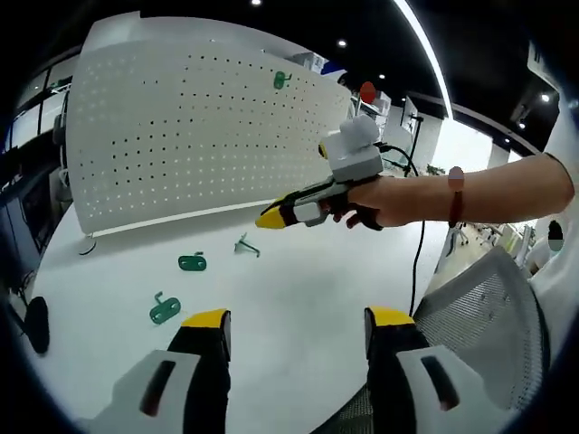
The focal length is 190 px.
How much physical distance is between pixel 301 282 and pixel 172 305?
7.38 inches

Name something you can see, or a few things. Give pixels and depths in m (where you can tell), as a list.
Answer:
- grey mesh chair (475,307)
- black cable (416,266)
- white pegboard (181,136): 0.284 m
- white table (298,280): 0.285 m

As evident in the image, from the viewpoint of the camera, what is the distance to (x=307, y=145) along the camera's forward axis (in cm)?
49.2

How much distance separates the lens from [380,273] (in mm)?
330

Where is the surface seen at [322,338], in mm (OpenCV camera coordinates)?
(35, 143, 201)

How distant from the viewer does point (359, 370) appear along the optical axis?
162 mm

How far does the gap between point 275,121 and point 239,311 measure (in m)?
0.39

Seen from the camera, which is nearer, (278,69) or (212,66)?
(212,66)

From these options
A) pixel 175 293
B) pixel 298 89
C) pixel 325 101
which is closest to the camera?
pixel 175 293

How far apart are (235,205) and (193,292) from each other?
262 millimetres

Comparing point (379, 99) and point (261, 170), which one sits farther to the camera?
point (379, 99)

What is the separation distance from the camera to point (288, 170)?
49.5cm

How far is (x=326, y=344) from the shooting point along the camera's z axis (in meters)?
0.19

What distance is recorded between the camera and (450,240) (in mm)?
882

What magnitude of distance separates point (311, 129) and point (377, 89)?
17.058 feet

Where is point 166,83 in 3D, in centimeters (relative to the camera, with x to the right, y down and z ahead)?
(-22.1, -23.9, 20.8)

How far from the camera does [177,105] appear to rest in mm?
247

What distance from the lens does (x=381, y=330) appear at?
0.253 feet
